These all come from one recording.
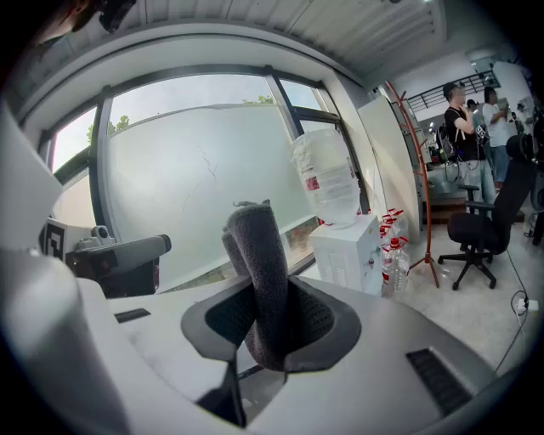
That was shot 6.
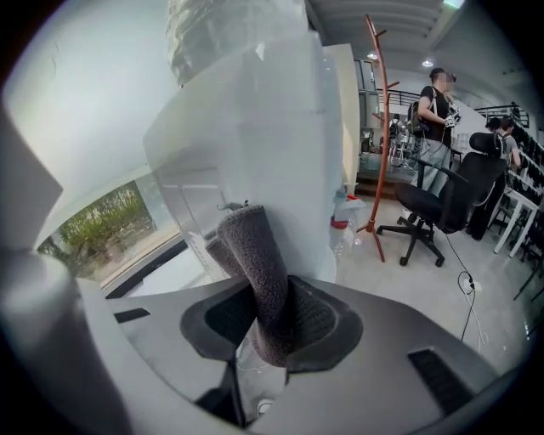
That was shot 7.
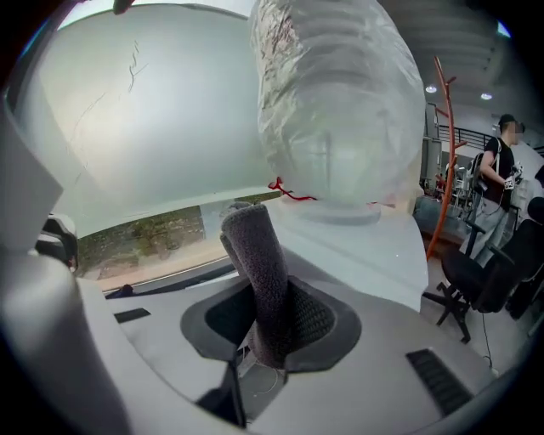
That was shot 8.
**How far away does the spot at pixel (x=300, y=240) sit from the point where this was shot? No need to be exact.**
13 cm

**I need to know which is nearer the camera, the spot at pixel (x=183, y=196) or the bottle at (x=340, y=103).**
the bottle at (x=340, y=103)

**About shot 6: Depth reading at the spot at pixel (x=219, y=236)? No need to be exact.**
87 cm

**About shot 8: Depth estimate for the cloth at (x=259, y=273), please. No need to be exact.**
8 cm

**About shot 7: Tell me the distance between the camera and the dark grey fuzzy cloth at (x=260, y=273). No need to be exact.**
8 cm

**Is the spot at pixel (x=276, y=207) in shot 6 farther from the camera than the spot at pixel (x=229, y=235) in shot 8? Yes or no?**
yes

